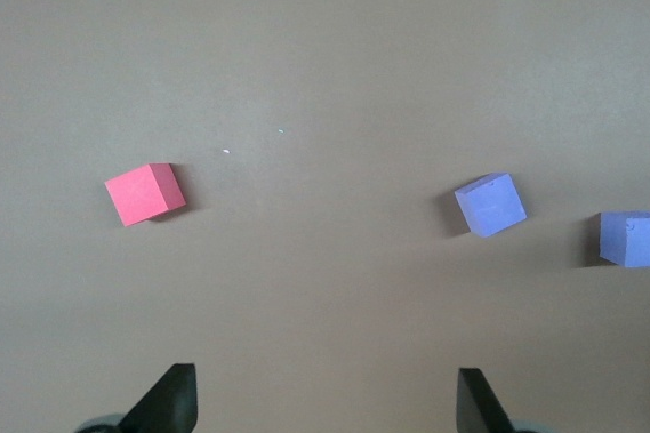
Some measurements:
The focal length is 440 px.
width of the pink block near (144, 192) in scene: 76 mm
